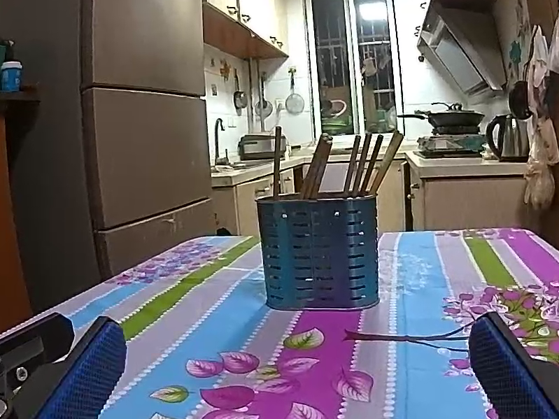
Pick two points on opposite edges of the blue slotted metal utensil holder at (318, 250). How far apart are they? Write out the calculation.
True span ~ 14.2 cm
Edge pixels: (262, 253), (377, 251)
Span in the image = sqrt((377 - 262)**2 + (253 - 251)**2) = 115 px
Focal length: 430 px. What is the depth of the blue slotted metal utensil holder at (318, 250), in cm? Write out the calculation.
Depth = focal length * true span / span in the image = 430 * 14.2 / 115 = 53.1 cm
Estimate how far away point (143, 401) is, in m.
0.328
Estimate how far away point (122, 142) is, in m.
1.024
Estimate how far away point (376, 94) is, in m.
3.657
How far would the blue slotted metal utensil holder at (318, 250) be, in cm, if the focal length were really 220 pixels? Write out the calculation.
Depth = focal length * true span / span in the image = 220 * 14.2 / 115 = 27.2 cm
